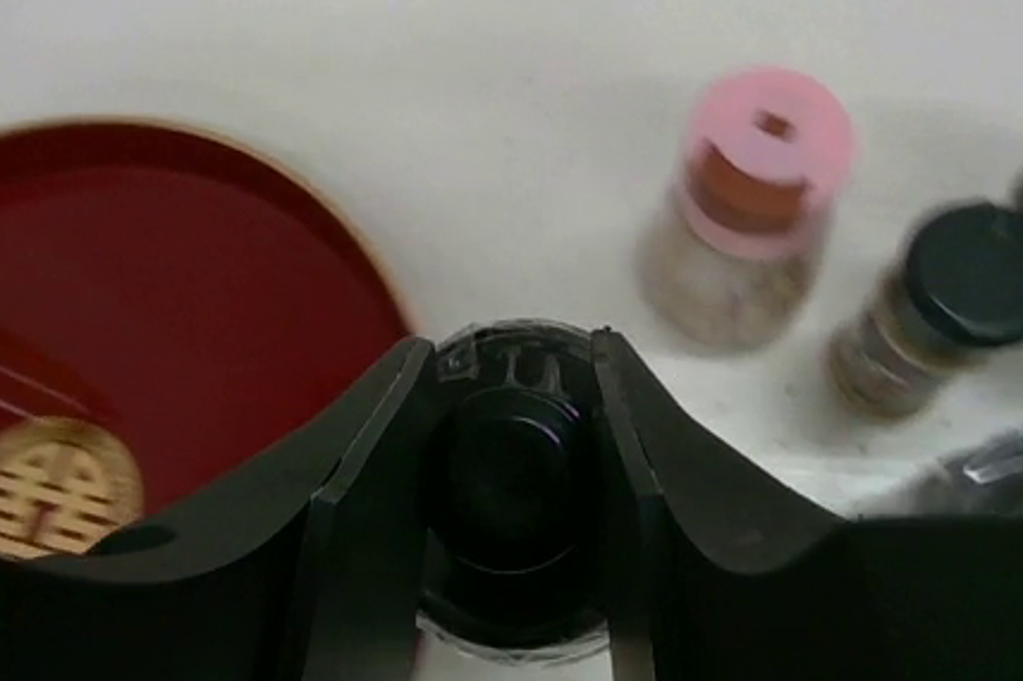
The pink-capped jar at column 739, row 232: how wide? A rough figure will do. Tell me briefly. About 2 inches.
What is the distance between the camera and the black-lidded jar at column 974, row 285? A rough figure will do. Answer in a sentence. I'd say 9 inches.
